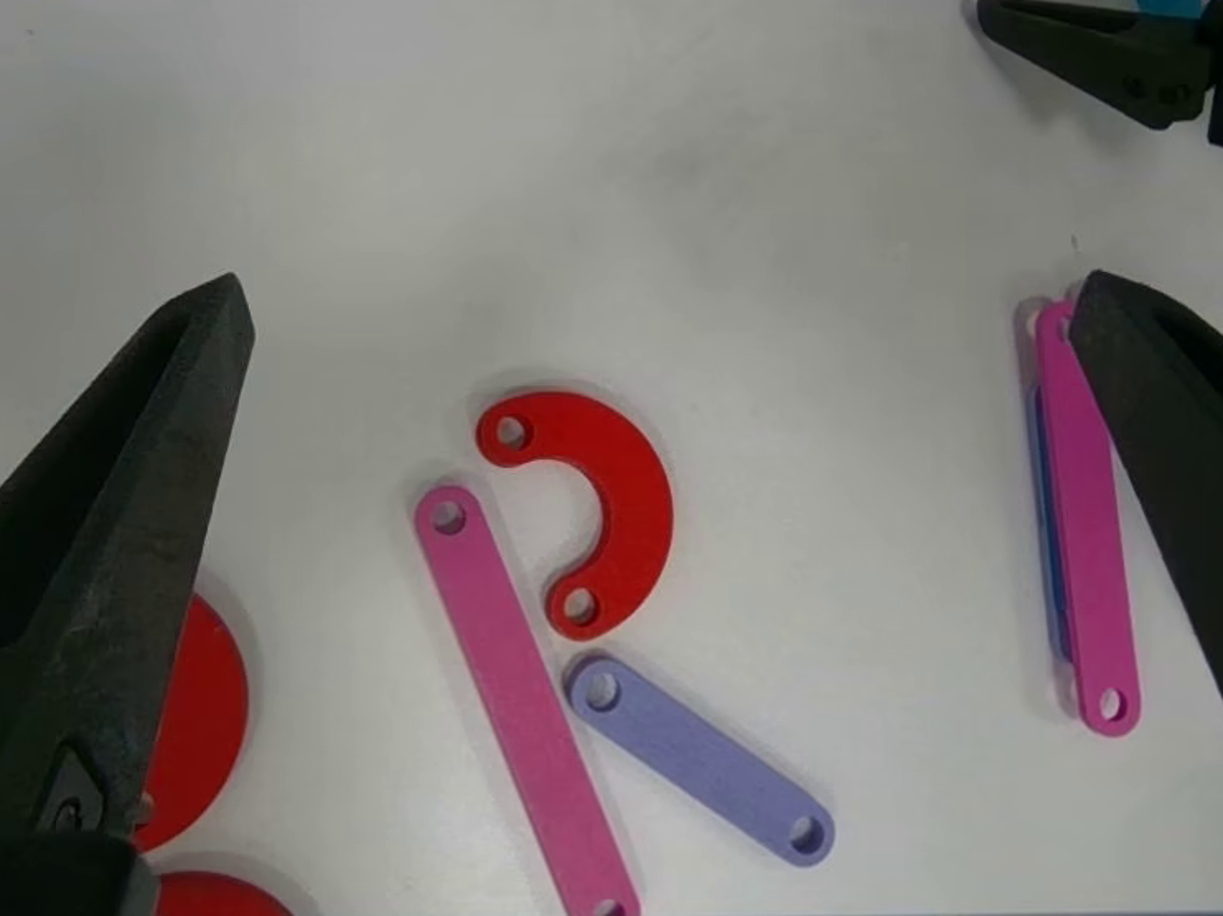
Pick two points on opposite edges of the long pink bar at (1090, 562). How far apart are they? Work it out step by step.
Actual span ≈ 13.1 cm
Opposite edges: (1060, 302), (1111, 735)
Span in pixels = √((1111 - 1060)² + (735 - 302)²) = 436 px
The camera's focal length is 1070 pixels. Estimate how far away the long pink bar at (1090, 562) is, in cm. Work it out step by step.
Depth = focal length · actual span / span in pixels = 1070 · 13.1 / 436 = 32.1 cm
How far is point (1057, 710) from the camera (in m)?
0.322
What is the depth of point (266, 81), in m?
0.294
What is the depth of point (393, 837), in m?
0.275
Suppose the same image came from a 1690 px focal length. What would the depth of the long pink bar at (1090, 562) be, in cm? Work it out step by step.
Depth = focal length · actual span / span in pixels = 1690 · 13.1 / 436 = 50.8 cm
